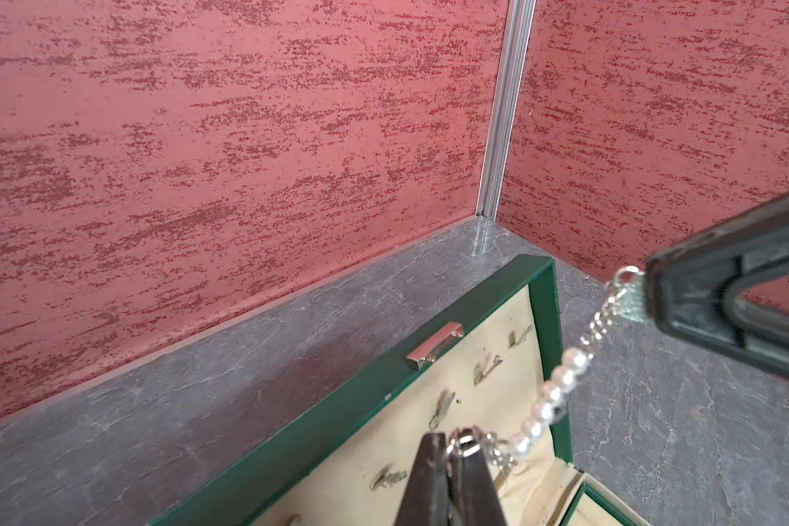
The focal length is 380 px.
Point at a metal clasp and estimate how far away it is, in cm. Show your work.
Pixel: (435, 346)
Opposite edges: (410, 366), (461, 324)
Apparent size = sqrt((461 - 410)^2 + (366 - 324)^2) = 66 px
True size ≈ 3.2 cm
Distance = focal length * true size / apparent size = 380 * 3.2 / 66 = 18.4 cm
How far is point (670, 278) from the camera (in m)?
0.083
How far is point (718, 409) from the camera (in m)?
0.446
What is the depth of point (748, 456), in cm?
39.8
